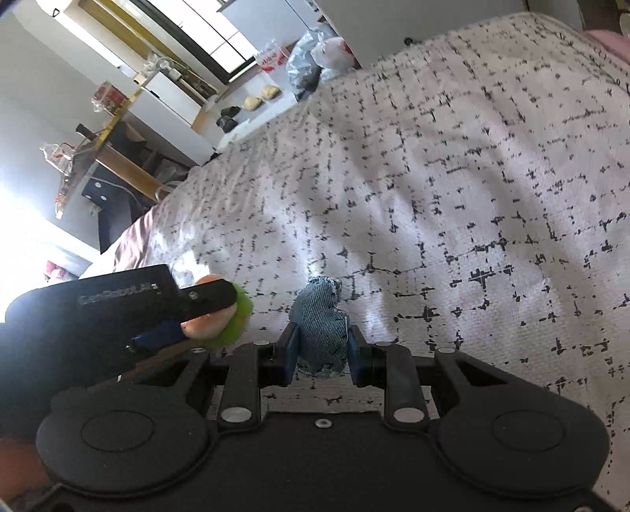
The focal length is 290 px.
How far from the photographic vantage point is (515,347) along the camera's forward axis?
0.14 meters

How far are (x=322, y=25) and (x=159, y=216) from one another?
1.30 meters

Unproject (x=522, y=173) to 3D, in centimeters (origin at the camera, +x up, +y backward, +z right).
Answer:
(6.7, -18.3, 15.5)

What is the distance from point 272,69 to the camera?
79.06 inches

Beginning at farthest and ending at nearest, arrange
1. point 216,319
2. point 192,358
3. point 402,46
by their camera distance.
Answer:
1. point 402,46
2. point 216,319
3. point 192,358

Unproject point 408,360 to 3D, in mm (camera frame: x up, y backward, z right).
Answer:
(-31, -84, 26)

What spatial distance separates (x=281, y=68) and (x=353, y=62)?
109.3 cm

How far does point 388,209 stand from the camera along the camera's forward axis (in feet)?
0.81

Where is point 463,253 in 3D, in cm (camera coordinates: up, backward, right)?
(0.5, -18.9, 9.8)

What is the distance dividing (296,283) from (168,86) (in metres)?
2.91

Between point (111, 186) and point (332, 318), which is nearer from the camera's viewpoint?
point (332, 318)

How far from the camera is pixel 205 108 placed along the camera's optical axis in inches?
99.82

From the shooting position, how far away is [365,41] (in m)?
1.03

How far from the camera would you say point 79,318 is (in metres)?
0.08

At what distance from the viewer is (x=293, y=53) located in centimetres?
129.1

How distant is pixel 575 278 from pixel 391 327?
132 millimetres

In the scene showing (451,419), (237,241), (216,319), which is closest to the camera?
(451,419)

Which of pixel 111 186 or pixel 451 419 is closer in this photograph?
pixel 451 419

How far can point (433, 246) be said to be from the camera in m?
0.21

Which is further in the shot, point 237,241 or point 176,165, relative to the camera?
point 176,165

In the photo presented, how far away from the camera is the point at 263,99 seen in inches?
69.70

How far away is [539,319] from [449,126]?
0.639ft

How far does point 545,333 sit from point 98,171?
1.57 m
